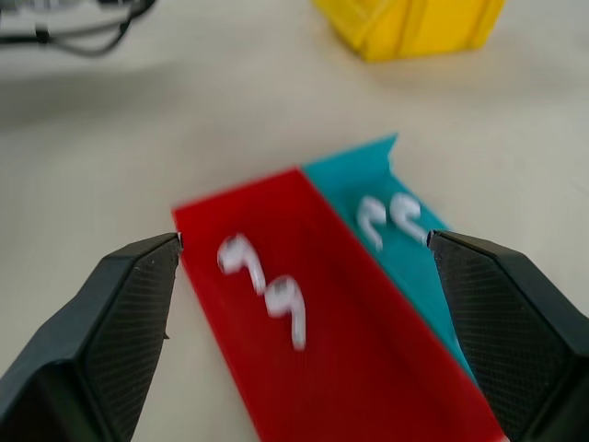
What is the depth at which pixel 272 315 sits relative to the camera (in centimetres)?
18.7

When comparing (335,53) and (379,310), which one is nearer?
(379,310)

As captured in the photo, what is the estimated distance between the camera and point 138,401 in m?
0.073

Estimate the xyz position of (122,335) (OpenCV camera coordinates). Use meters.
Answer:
(-0.031, 0.021, 0.067)

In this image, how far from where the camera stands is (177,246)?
4.01 inches

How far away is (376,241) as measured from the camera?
214 millimetres

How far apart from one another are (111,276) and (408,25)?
0.360 metres

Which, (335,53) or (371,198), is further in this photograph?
(335,53)

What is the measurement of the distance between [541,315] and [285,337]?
0.436 feet

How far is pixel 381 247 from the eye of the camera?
0.700 feet

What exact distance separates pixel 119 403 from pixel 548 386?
75mm

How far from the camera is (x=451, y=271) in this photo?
9.0 cm

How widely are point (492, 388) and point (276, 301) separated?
12.3 centimetres

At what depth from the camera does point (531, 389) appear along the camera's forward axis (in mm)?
64

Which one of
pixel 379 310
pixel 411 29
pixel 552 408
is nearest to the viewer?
pixel 552 408

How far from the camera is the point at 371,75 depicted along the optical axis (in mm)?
347

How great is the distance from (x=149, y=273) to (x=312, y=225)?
0.148 meters

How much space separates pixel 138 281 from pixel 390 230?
178mm

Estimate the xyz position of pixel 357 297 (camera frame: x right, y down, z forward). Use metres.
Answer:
(0.037, 0.042, 0.195)

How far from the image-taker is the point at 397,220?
22.4 cm

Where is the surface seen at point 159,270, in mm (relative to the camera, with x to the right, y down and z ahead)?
(-31, 12, 86)

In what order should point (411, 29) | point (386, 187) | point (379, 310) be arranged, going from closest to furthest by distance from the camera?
1. point (379, 310)
2. point (386, 187)
3. point (411, 29)
